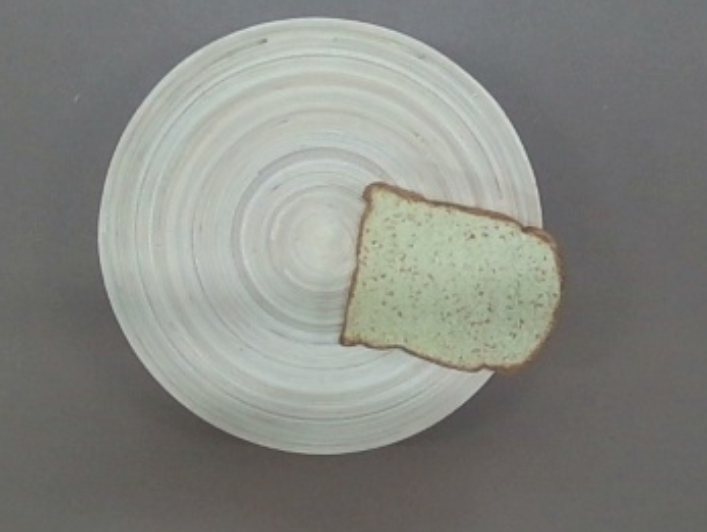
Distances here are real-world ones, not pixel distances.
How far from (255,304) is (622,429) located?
29.7 centimetres

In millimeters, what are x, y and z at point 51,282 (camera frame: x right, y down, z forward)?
(-220, 12, 578)

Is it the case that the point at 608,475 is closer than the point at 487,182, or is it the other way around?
the point at 487,182

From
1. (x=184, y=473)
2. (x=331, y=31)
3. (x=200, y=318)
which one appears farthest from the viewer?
(x=184, y=473)

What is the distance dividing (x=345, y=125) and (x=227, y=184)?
0.092 meters

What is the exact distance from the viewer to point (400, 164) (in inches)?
21.65

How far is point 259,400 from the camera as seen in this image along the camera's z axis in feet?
1.864

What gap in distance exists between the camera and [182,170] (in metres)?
0.541

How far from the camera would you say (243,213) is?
55.9 centimetres

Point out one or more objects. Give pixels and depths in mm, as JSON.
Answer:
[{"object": "plate", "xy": [316, 233], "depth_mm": 566}]

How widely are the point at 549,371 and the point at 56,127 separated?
0.400 m

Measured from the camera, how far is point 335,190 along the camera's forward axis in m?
0.558

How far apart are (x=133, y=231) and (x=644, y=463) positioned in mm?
423

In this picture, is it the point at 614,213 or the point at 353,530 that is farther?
the point at 353,530

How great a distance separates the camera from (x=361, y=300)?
1.814ft

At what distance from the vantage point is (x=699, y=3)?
543 millimetres

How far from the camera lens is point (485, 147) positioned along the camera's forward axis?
0.530 metres

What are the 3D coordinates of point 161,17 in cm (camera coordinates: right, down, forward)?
(-13.0, -16.9, 54.4)
